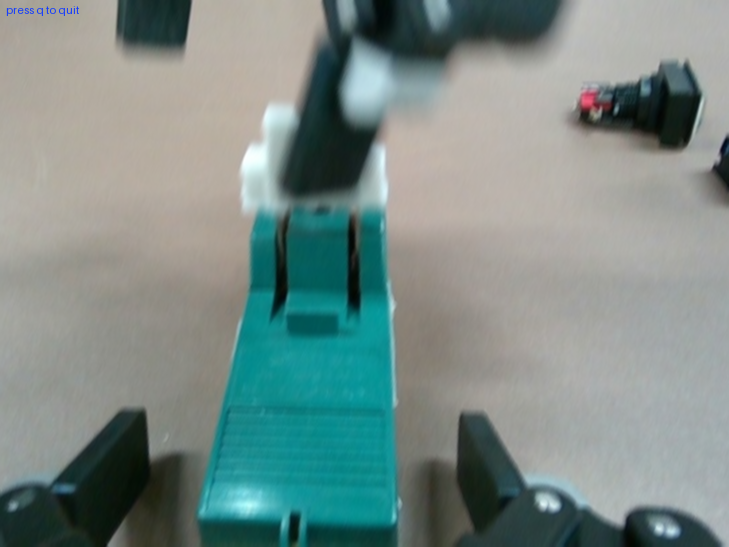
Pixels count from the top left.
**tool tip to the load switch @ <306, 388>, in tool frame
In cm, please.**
0.3 centimeters to the right, 3.0 centimeters up, 3.2 centimeters back

